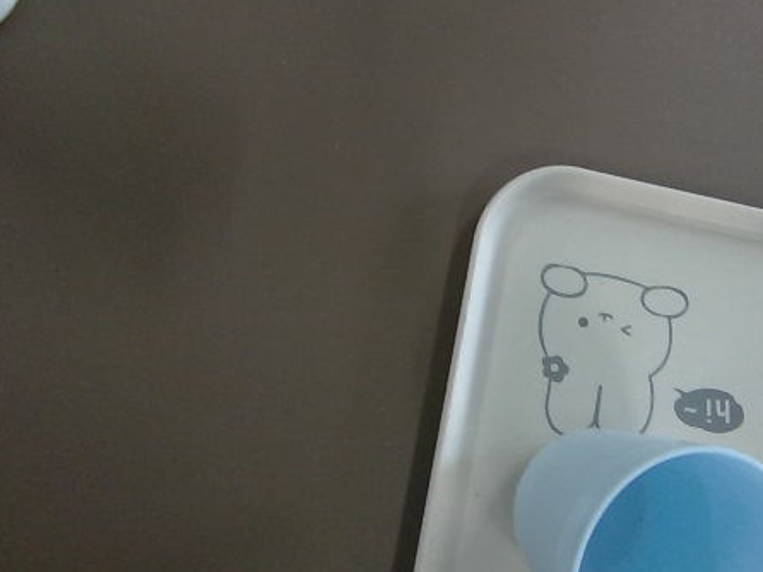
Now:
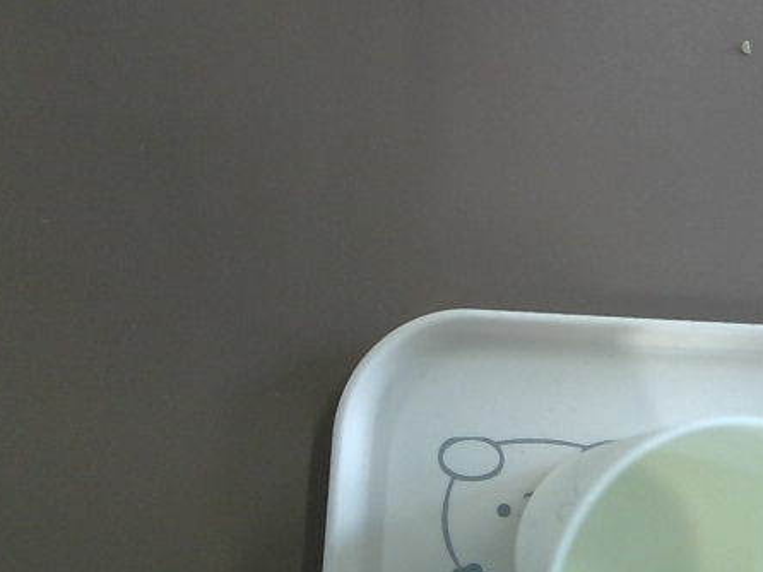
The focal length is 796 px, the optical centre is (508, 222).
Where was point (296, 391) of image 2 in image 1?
[444, 212]
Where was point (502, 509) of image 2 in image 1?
[582, 321]
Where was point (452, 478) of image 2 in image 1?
[549, 292]
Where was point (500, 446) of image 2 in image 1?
[586, 275]
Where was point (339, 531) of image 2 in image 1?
[467, 313]
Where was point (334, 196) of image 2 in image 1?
[486, 78]
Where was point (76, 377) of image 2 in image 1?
[291, 177]
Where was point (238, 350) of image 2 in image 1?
[407, 177]
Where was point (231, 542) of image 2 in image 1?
[387, 311]
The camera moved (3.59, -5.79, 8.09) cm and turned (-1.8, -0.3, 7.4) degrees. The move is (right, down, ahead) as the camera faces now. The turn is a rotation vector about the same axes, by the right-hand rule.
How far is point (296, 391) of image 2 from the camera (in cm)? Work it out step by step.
Same point in image 1: (444, 212)
Lens distortion: small
Without the rotation = (444, 212) rotated by (1.8, 0.3, -7.4) degrees = (446, 195)
Disparity in y = 195 − 391 = -196 px
Pixels from centre = 195 − 222 = -27 px
Depth = (focal length × move down − pixels from centre × move ahead) / disparity = (796 × (-5.79) − (-27) × 8.09) / (-196) = (-4608.84 − (-218.43)) / (-196) = -4390.41 / (-196) = 22.4 cm
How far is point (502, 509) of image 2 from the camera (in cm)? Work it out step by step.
Same point in image 1: (582, 321)
Lens distortion: small
Without the rotation = (582, 321) rotated by (1.8, 0.3, -7.4) degrees = (596, 285)
Disparity in y = 285 − 509 = -224 px
Pixels from centre = 285 − 222 = 63 px
Depth = (focal length × move down − pixels from centre × move ahead) / disparity = (796 × (-5.79) − 63 × 8.09) / (-224) = (-4608.84 − 509.67) / (-224) = -5118.51 / (-224) = 22.9 cm
